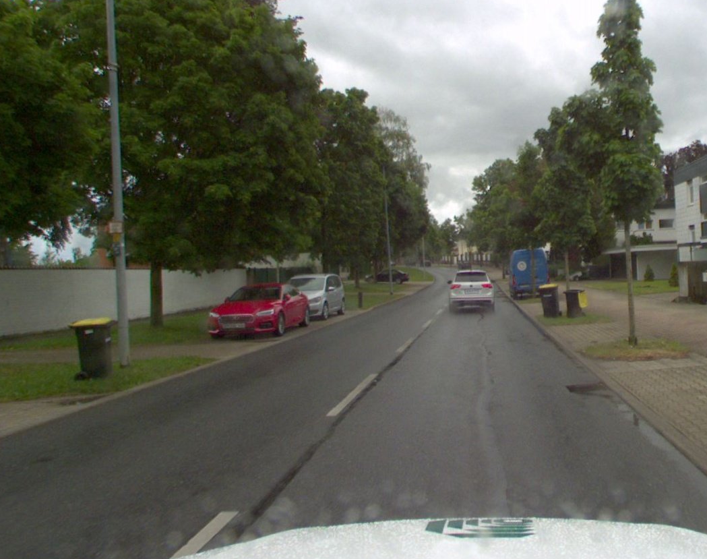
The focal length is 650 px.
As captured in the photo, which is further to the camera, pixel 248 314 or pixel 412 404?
pixel 248 314

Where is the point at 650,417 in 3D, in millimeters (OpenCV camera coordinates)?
(3008, 1375, 6187)

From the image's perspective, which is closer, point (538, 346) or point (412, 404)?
point (412, 404)

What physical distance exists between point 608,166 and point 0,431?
9.44m

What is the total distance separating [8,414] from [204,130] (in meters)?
10.7

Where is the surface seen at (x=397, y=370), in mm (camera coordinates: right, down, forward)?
(799, 1445, 10584)

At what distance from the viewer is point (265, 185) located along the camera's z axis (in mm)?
17920

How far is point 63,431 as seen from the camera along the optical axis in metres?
7.48

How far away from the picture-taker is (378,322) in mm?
21928

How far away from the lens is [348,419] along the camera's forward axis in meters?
7.14

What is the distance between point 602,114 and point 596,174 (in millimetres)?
1109

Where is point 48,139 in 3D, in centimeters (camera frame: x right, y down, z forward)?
(-489, -230, 1193)

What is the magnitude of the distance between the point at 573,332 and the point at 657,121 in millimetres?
5734

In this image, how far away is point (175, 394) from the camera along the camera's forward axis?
9690 millimetres

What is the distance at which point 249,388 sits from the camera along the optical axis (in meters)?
9.56

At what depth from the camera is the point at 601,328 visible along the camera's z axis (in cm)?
1549

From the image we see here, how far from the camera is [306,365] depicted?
11.9m

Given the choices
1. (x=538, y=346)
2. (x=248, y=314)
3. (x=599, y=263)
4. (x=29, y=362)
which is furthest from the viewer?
(x=599, y=263)

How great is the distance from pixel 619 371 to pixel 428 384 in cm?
281

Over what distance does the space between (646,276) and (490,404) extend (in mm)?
37161

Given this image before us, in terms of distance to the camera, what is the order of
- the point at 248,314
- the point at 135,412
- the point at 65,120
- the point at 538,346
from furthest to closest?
the point at 248,314, the point at 538,346, the point at 65,120, the point at 135,412

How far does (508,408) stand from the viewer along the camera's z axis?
720cm
